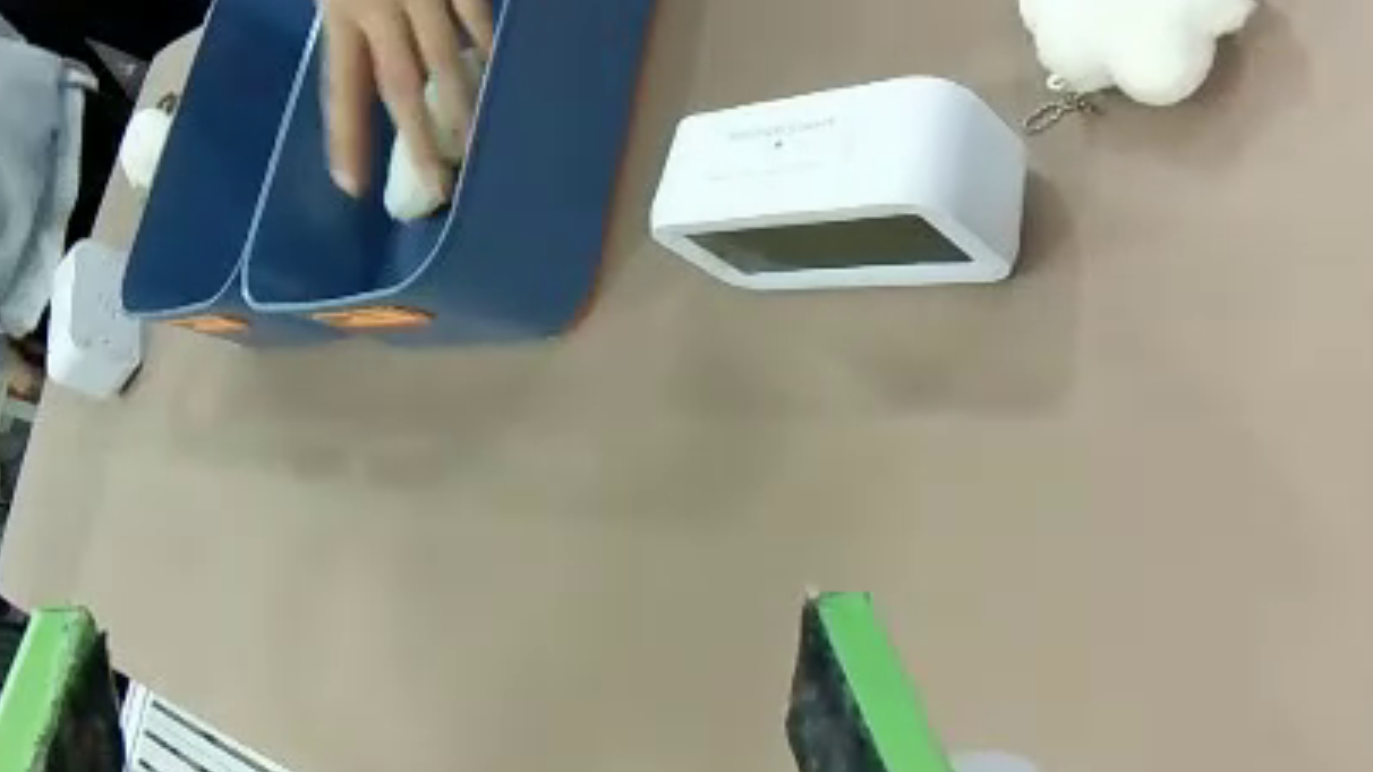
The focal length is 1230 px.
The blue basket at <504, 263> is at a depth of 22 inches.
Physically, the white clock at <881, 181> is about 5 inches in length.
